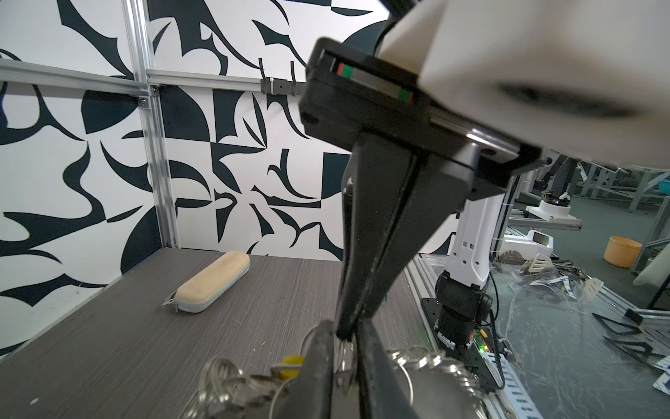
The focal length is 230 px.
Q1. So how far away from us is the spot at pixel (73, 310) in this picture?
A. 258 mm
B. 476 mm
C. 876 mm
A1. B.

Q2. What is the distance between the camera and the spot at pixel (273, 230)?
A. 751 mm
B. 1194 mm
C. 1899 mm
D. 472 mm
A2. A.

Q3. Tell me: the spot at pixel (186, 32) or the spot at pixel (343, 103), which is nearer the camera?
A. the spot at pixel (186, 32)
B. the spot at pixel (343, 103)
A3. B.

